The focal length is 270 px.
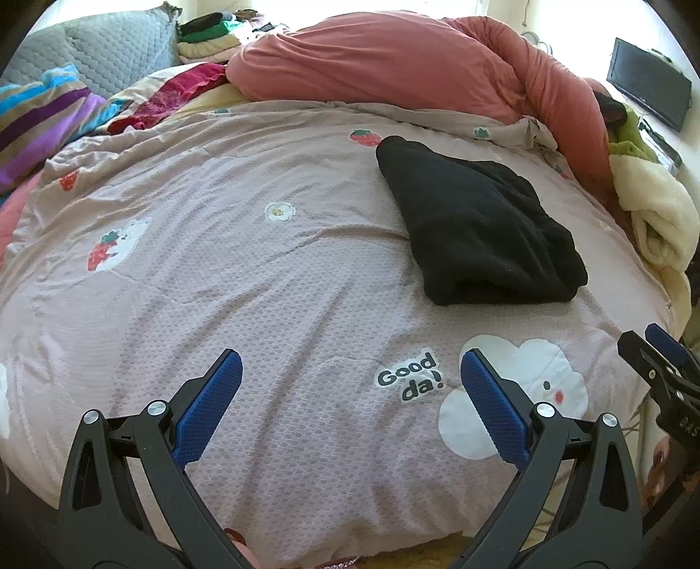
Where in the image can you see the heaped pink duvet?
(416, 74)

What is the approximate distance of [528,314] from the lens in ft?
0.69

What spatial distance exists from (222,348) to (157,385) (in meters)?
0.06

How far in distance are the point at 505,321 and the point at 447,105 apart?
19.39 inches

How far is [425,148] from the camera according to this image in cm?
31.8

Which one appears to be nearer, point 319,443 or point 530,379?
point 319,443

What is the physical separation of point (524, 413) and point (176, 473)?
0.10 meters

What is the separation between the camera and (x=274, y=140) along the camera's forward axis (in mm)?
393

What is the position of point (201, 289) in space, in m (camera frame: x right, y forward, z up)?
(-0.122, 0.199, -0.008)

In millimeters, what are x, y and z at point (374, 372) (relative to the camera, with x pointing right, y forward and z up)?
(16, 168, -60)

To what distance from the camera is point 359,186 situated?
1.080ft

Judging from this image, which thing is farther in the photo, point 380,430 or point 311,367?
point 311,367

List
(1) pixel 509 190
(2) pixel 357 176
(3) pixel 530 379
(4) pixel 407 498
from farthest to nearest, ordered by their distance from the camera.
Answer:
(2) pixel 357 176 → (1) pixel 509 190 → (3) pixel 530 379 → (4) pixel 407 498

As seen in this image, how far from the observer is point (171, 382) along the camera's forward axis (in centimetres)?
14.1

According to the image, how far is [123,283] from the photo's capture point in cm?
18.8

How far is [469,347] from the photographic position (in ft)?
0.62

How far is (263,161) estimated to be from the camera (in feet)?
1.14

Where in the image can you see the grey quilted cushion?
(114, 47)

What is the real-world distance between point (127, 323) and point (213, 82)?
37.63 inches
